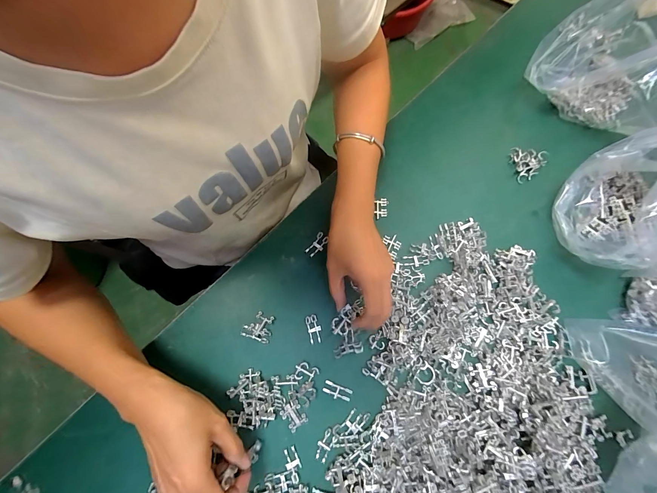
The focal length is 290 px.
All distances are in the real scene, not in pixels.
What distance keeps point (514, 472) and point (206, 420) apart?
0.948ft

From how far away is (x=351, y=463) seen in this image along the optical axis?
30.5 centimetres

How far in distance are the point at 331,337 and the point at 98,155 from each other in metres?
0.28

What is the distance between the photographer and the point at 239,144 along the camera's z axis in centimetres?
22.2

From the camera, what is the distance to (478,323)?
0.34 metres

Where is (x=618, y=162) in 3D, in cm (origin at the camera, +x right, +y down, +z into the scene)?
(35.1, -10.1, 34.5)

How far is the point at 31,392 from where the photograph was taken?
100.4 cm

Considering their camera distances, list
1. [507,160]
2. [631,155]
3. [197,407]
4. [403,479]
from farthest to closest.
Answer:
[507,160] > [631,155] > [403,479] > [197,407]

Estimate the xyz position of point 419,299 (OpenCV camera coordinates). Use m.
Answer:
(0.113, 0.066, 0.355)

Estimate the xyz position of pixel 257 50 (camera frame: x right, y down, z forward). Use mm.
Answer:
(-48, -134, 194)

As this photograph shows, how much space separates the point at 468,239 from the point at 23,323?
0.49 m

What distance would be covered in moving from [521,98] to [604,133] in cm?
12.9

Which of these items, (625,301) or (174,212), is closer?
(174,212)

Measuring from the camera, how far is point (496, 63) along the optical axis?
0.46 m

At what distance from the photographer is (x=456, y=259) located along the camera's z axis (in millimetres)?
360

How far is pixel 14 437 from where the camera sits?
3.207 feet

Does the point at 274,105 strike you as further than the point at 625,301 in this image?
No

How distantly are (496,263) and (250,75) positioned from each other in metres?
0.35

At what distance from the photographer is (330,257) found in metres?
0.30

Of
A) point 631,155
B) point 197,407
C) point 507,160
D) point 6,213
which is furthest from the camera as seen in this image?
point 507,160

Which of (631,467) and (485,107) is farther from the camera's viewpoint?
(485,107)

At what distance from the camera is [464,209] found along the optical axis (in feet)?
1.29

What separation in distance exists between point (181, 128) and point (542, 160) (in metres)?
0.46
